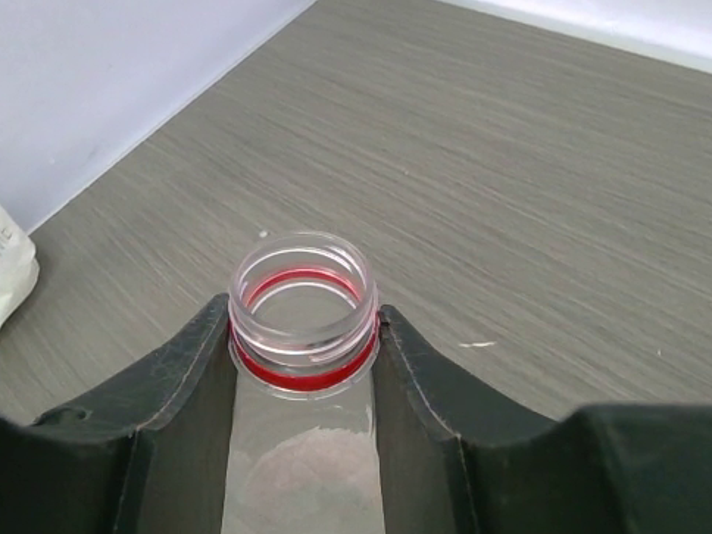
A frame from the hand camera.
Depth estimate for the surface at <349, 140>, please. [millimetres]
It's about 551 millimetres away.

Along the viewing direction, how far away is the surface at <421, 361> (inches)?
I'd say 4.0 inches.

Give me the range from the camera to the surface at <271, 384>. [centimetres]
The camera is 11.9 centimetres from the surface at <271, 384>.

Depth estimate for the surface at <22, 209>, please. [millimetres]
622 millimetres.

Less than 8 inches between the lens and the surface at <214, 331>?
Yes

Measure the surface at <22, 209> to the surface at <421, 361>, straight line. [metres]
~0.654 metres

